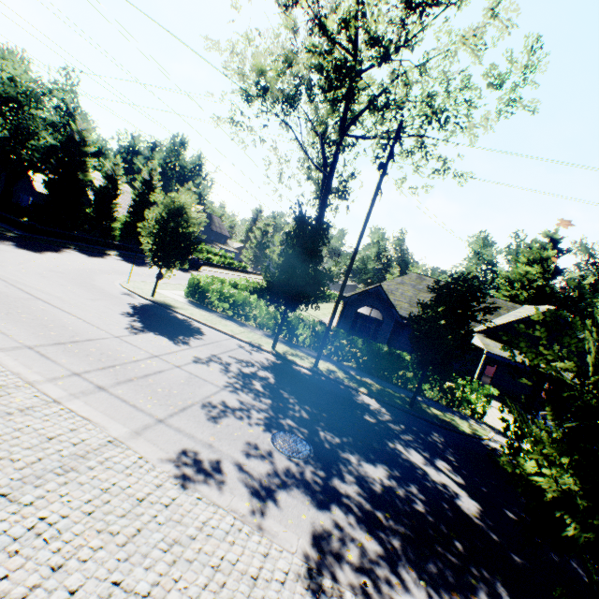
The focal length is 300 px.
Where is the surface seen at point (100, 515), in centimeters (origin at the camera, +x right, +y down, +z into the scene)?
(-288, 312, 434)

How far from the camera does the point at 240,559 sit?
4418mm

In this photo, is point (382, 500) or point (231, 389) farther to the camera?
point (231, 389)

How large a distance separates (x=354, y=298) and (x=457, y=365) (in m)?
10.0

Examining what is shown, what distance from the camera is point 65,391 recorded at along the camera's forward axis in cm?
682

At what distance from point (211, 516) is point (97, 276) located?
17931mm

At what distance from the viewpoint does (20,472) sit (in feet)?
15.0

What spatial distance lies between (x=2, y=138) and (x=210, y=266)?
1075 inches

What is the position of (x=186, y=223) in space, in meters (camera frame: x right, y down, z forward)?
(-6.33, -4.28, 16.81)

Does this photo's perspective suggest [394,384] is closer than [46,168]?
Yes

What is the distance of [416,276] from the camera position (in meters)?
29.8

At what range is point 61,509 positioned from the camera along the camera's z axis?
4234 mm

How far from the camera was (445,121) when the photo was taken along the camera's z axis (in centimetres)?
1401

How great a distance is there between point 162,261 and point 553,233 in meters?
62.8

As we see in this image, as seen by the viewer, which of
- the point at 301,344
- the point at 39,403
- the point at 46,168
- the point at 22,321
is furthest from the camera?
the point at 46,168

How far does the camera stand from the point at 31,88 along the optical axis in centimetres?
2547

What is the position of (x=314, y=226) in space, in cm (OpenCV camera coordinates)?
(64, -325, 1324)

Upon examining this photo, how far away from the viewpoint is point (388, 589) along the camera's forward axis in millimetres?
4754

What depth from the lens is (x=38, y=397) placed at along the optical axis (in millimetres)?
6348

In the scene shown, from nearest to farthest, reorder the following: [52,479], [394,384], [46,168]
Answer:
[52,479], [394,384], [46,168]

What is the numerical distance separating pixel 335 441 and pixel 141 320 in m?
9.77

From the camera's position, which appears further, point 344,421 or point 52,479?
point 344,421

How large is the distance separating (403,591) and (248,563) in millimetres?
2586
